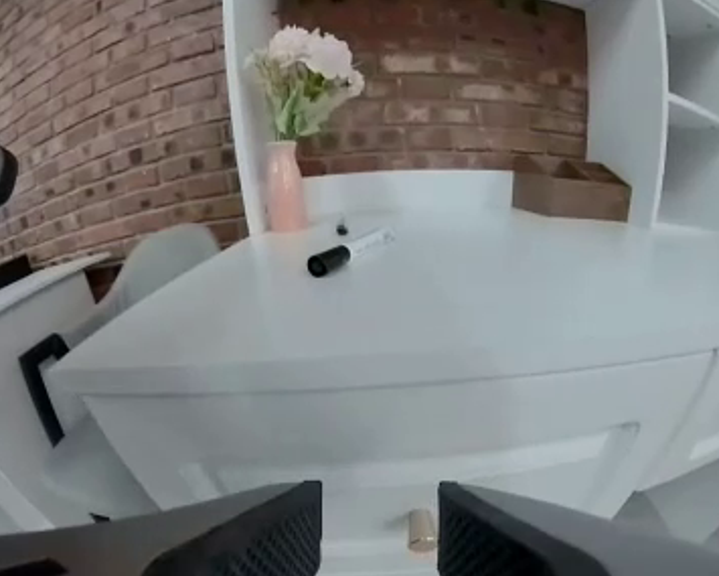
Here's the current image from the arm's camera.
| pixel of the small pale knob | x=422, y=528 |
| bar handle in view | N |
